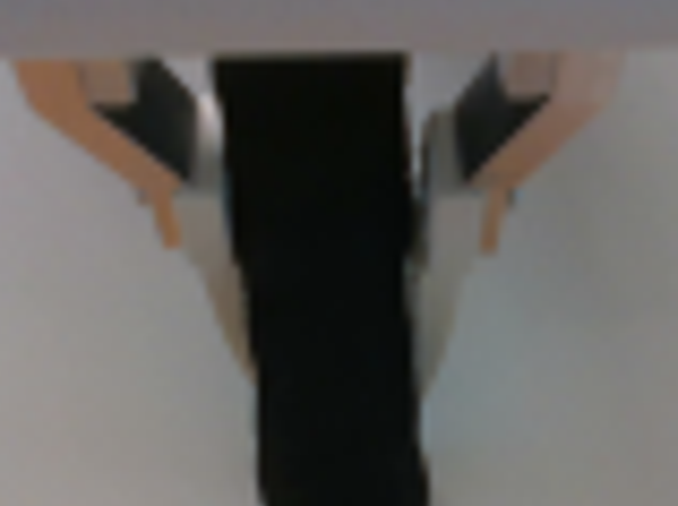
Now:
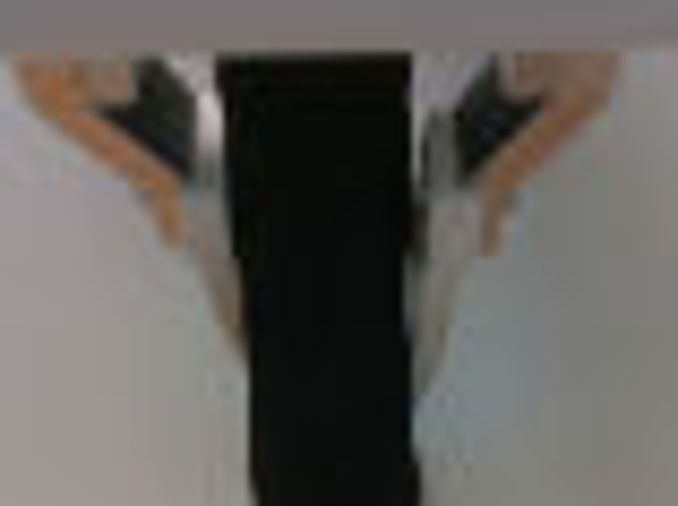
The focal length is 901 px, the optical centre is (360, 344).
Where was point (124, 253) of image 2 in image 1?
out of view
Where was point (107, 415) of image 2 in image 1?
out of view
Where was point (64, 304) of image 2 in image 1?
out of view
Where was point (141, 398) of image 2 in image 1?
out of view
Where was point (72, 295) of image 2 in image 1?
out of view
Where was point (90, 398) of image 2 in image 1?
out of view
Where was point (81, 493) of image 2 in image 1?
out of view
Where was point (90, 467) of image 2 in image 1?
out of view
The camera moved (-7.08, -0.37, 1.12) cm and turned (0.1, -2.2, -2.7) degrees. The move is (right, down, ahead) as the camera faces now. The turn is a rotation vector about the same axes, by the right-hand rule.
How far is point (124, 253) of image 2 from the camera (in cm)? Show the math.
In image 1: out of view, so can't triangulate
Depth by eye ≈ 29.8 cm
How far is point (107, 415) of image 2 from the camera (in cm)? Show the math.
In image 1: out of view, so can't triangulate
Depth by eye ≈ 31.3 cm
